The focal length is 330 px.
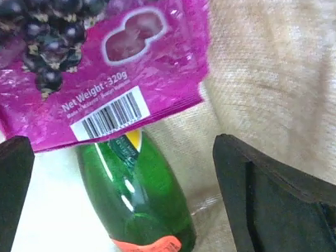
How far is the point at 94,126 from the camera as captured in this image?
191 millimetres

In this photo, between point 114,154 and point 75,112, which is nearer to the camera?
point 75,112

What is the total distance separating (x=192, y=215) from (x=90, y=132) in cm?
14.6

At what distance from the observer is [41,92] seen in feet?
0.555

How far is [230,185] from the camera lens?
0.438ft

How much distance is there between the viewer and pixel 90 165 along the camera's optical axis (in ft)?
0.789

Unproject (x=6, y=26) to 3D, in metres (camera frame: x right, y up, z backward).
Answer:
(-0.076, 0.046, -0.142)

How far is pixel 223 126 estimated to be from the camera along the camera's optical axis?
268mm

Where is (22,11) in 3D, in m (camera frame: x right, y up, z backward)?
(-0.067, 0.053, -0.140)

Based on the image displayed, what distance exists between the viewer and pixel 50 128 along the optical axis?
0.604 ft

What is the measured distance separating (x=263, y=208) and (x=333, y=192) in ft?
0.069

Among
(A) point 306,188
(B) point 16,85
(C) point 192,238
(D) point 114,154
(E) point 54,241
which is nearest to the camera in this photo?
(A) point 306,188

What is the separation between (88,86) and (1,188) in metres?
0.080

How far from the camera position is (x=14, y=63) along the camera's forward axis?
6.12 inches

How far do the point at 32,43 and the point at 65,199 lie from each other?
186mm

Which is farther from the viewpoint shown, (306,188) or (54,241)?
(54,241)

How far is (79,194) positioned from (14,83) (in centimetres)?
16.2

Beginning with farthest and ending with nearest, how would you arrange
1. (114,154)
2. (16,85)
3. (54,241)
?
1. (54,241)
2. (114,154)
3. (16,85)

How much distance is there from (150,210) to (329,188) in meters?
0.167

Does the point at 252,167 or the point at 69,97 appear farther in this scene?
the point at 69,97

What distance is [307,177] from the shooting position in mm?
99

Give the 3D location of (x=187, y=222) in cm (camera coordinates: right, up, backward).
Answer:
(1.5, -7.6, -26.6)

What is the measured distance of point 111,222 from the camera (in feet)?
0.806
